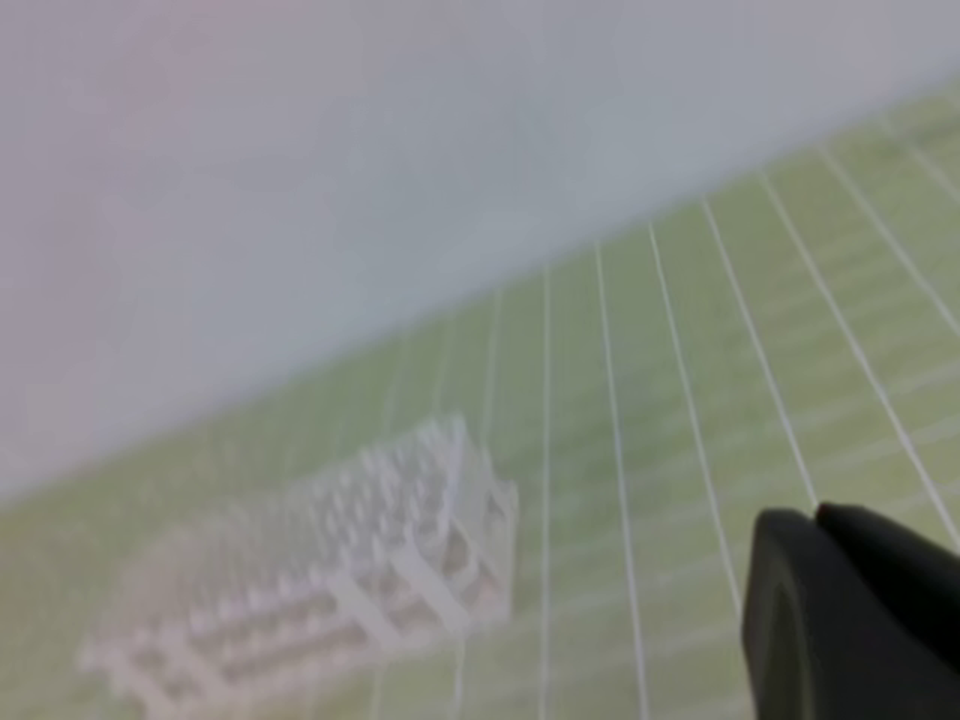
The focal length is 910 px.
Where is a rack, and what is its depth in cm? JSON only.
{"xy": [452, 563], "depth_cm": 46.4}
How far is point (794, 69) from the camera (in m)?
0.722
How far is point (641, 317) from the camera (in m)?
0.647
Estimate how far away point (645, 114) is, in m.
0.749
